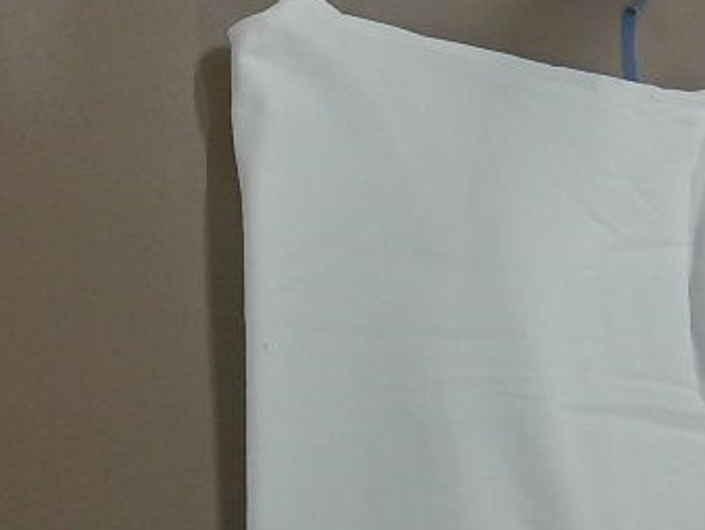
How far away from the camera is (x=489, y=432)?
16.28 inches

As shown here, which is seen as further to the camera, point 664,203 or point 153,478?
point 664,203

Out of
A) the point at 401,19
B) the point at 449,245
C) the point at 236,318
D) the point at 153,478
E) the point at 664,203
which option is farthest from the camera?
the point at 664,203

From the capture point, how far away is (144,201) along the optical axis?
14.47 inches

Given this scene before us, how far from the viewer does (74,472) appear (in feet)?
1.068

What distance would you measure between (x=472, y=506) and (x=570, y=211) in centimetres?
15.7

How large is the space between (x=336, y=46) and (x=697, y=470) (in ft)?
0.848

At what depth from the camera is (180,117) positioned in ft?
1.267

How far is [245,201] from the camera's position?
1.269 ft

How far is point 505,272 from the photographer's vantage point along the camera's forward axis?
1.461 feet

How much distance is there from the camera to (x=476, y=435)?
41.0 cm

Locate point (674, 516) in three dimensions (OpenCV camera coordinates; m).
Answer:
(0.144, 0.112, 0.449)

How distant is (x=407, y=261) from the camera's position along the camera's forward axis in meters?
0.419

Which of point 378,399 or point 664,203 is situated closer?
point 378,399

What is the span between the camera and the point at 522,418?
0.425 meters

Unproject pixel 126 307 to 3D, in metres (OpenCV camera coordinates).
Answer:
(-0.082, 0.016, 0.351)

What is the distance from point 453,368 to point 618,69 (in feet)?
0.700

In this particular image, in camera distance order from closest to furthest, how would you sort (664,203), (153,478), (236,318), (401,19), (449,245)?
(153,478), (236,318), (449,245), (401,19), (664,203)

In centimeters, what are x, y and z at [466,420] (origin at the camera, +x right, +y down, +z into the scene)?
(4.7, 6.4, 41.0)

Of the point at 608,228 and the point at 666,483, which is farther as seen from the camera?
the point at 608,228

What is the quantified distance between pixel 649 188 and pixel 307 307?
216 millimetres

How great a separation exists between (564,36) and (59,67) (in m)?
0.274

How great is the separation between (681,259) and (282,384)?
0.241 meters
